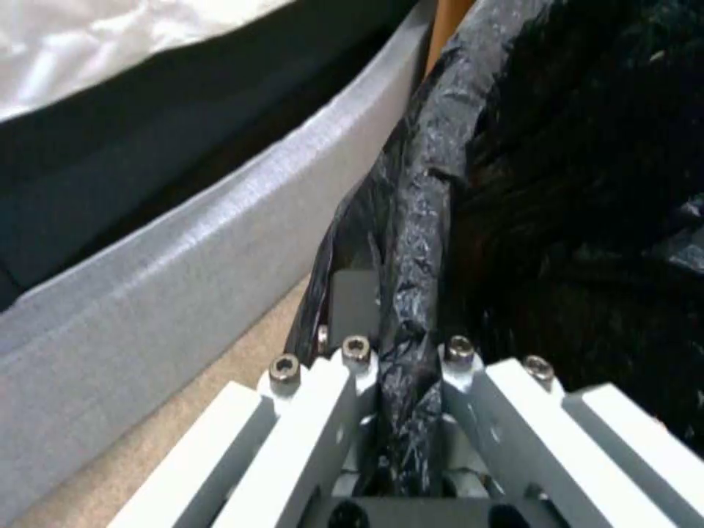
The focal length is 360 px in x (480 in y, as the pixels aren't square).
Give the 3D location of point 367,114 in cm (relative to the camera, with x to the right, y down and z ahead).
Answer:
(2.7, -17.5, 56.5)

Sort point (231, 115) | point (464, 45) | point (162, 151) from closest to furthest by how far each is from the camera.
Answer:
point (464, 45) → point (162, 151) → point (231, 115)

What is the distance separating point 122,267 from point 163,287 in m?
0.041

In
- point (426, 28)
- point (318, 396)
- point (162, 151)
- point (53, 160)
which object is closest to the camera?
point (318, 396)

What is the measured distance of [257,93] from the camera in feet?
1.483

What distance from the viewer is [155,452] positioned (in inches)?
16.99

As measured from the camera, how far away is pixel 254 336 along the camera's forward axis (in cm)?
52.6

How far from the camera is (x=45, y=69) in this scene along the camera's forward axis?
238mm

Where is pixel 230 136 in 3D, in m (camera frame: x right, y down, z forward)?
(-0.148, -0.118, 0.443)

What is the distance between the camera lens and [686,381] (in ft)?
0.620

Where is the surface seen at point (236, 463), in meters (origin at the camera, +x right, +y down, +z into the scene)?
(-0.023, 0.031, 0.073)

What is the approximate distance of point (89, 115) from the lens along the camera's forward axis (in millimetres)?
299

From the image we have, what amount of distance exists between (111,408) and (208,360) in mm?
118

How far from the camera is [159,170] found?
14.87 inches

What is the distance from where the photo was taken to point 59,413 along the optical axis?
35.1cm

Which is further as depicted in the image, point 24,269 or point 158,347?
point 158,347

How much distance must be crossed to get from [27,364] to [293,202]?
0.296 meters

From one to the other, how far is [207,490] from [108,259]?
352mm

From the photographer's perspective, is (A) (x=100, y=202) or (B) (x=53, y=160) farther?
(A) (x=100, y=202)

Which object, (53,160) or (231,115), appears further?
(231,115)

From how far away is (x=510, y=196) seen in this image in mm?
193

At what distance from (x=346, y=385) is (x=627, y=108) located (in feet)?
0.588

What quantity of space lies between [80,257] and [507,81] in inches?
15.12
